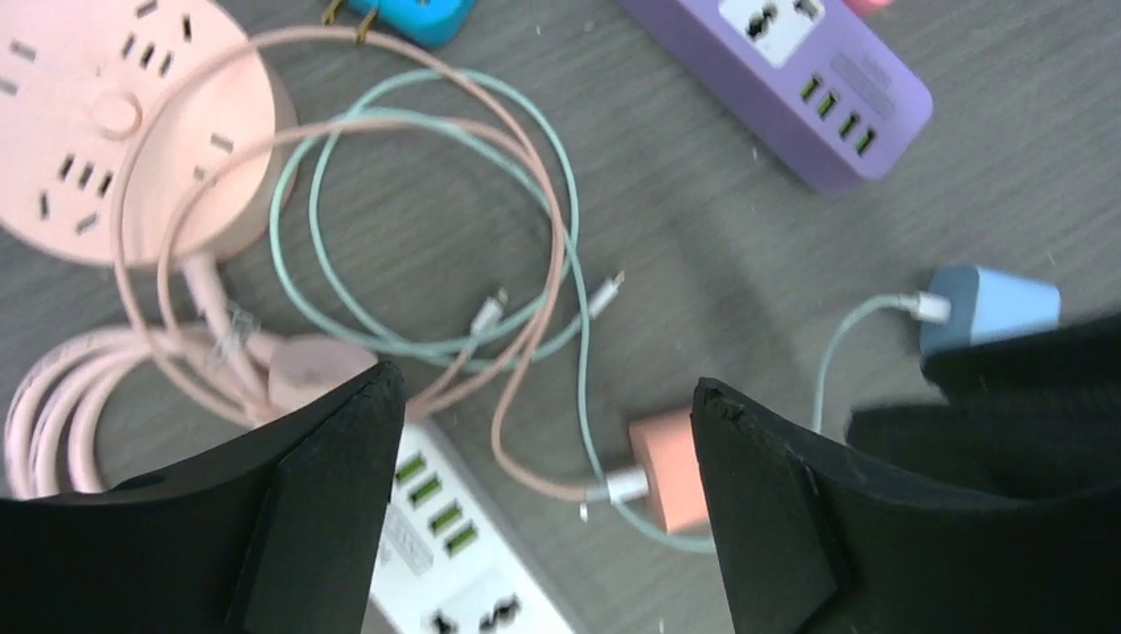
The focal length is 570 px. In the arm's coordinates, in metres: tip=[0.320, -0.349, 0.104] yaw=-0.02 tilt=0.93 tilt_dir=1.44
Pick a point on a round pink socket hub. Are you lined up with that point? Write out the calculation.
Round pink socket hub: pixel (113, 127)
Where the gripper would land if it went straight down: (521, 375)
Gap right in the image ≈ -0.138 m
Gap up in the image ≈ 0.083 m
Image right, in the arm's axes = (cos(yaw), sin(yaw)) = (cos(-0.02), sin(-0.02)) = (1.000, -0.020)
Image up, in the arm's axes = (-sin(yaw), cos(yaw)) = (0.020, 1.000)
Move = gap right · image right + gap up · image up = -0.138 · (1.000, -0.020) + 0.083 · (0.020, 1.000) = (-0.136, 0.086) m
Goal = tip + move = (0.320, -0.349) + (-0.136, 0.086) = (0.184, -0.263) m
Length of the move = √((-0.136)² + 0.086²) = 0.161 m
Lined up (within 0.02 m)? 0.161 ≥ 0.02, so no
